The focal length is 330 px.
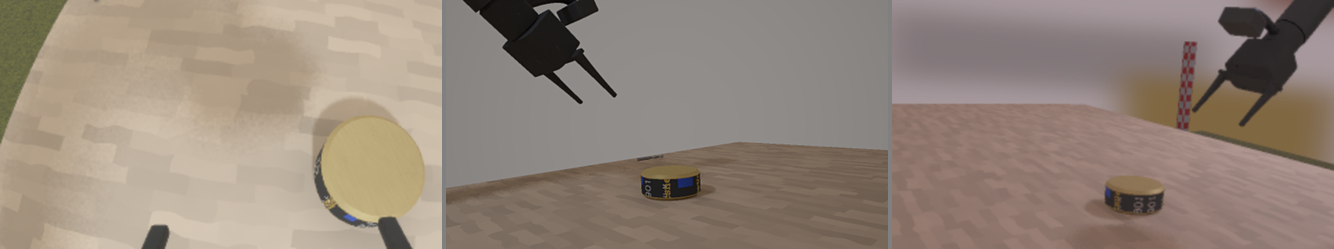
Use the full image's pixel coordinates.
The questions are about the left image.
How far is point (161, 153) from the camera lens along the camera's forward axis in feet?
0.90

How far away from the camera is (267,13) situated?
1.087 ft

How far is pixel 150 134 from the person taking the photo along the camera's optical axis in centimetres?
28.1

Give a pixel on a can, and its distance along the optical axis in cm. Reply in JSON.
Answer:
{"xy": [369, 171], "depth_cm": 21.9}

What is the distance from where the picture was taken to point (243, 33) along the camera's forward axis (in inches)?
12.63

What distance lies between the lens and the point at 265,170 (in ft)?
0.86

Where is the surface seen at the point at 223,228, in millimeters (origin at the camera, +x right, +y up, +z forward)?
(1, -79, 244)

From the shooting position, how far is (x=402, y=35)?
0.31 meters

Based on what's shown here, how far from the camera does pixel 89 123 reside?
0.29m

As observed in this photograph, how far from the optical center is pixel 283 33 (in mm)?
318
